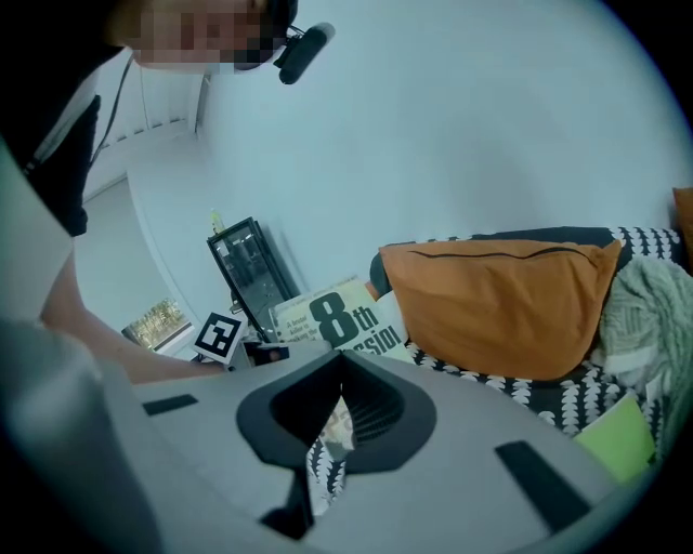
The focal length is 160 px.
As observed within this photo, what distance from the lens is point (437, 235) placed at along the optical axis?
49.3 centimetres

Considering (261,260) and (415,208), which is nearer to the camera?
(415,208)

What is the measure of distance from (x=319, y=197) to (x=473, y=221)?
652 millimetres

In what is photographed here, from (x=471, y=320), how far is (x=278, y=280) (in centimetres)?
111.1

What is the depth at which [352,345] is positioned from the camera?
0.772 ft

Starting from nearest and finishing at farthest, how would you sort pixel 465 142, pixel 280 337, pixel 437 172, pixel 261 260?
pixel 280 337 < pixel 465 142 < pixel 437 172 < pixel 261 260

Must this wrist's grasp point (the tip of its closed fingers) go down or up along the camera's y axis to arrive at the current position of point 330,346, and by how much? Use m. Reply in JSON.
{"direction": "down", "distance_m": 0.053}

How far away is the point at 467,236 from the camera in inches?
17.01

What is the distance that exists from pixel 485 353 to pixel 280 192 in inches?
45.55

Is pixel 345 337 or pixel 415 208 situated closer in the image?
pixel 345 337

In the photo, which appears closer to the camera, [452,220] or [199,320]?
[452,220]

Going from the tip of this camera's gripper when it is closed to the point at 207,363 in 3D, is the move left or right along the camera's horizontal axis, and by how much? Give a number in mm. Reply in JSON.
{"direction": "left", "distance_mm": 172}

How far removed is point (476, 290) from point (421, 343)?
0.26 meters

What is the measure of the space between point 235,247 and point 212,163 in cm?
146.9

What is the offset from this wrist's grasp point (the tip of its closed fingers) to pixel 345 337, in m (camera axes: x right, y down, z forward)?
(0.006, 0.046, 0.136)

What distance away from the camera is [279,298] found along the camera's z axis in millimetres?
1163

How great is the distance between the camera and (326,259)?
3.130 ft

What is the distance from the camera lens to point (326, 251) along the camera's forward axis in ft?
3.02

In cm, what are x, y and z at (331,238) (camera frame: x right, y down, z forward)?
(-7.5, -17.8, 84.3)

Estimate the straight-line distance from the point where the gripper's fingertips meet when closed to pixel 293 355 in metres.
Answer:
0.12

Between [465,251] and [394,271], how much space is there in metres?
0.17

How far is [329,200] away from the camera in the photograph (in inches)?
28.76

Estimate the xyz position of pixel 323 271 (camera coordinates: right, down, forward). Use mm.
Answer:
(-146, -11, 1033)

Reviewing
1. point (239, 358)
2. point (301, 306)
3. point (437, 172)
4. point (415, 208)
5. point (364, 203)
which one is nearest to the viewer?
point (239, 358)

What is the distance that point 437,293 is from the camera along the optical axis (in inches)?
12.04

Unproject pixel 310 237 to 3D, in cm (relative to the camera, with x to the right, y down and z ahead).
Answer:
(-21.3, -20.9, 94.9)

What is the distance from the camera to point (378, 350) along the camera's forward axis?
0.766 feet
